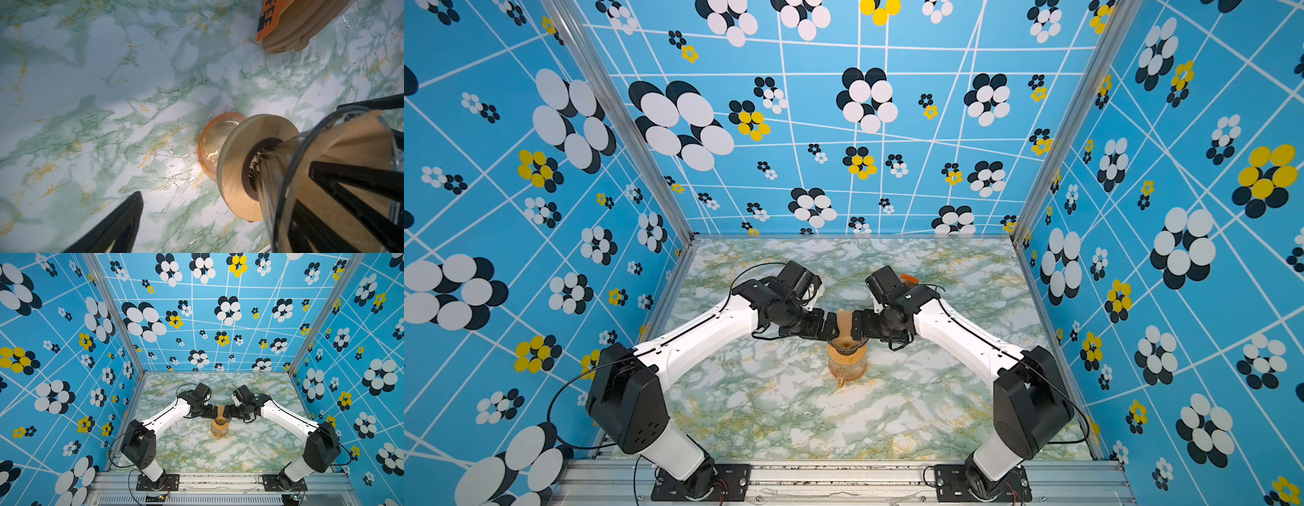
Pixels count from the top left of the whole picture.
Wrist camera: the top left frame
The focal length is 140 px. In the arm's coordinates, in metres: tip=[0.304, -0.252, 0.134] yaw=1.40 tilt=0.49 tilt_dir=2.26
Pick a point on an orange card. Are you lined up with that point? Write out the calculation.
Orange card: pixel (272, 20)
Going straight down, the gripper lands at: (181, 146)
Error right in the picture ≈ 0.124 m
Error up in the picture ≈ 0.165 m
Picture right, in the arm's axes = (cos(yaw), sin(yaw)) = (cos(1.40), sin(1.40)) = (0.170, 0.985)
Picture up, in the arm's axes = (-sin(yaw), cos(yaw)) = (-0.985, 0.170)
Move = error right × picture right + error up × picture up = 0.124 × (0.170, 0.985) + 0.165 × (-0.985, 0.170) = (-0.141, 0.150) m
New position = tip + move = (0.304, -0.252) + (-0.141, 0.150) = (0.163, -0.102) m
Distance to move = √((-0.141)² + 0.150²) = 0.206 m
Lined up (within 0.02 m)? 0.206 ≥ 0.02, so no
